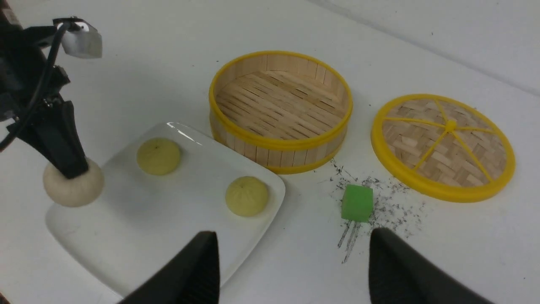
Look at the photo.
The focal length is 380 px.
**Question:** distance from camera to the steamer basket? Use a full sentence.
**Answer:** The steamer basket sits 523 millimetres from the camera.

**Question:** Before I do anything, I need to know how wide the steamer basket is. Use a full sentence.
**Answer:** The width of the steamer basket is 226 millimetres.

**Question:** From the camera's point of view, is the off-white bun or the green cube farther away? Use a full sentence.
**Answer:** Checking the green cube against the off-white bun, the farther from the camera turns out to be the green cube.

